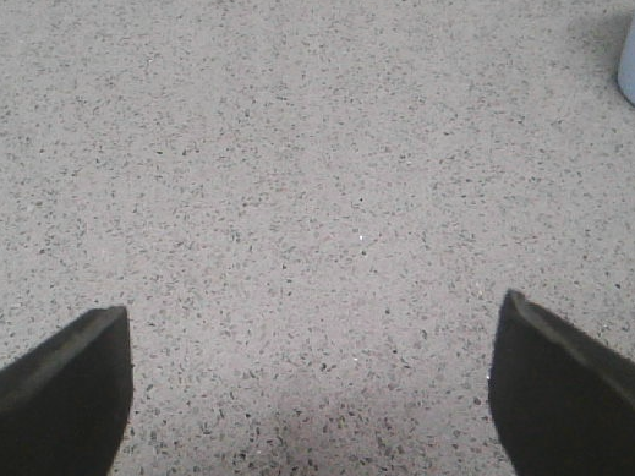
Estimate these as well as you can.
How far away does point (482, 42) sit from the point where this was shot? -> 15.1 in
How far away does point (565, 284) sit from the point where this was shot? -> 11.8 in
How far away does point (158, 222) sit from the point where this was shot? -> 12.3 in
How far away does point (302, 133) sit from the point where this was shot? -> 13.5 in
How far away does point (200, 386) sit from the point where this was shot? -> 10.6 in
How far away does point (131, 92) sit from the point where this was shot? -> 14.1 in
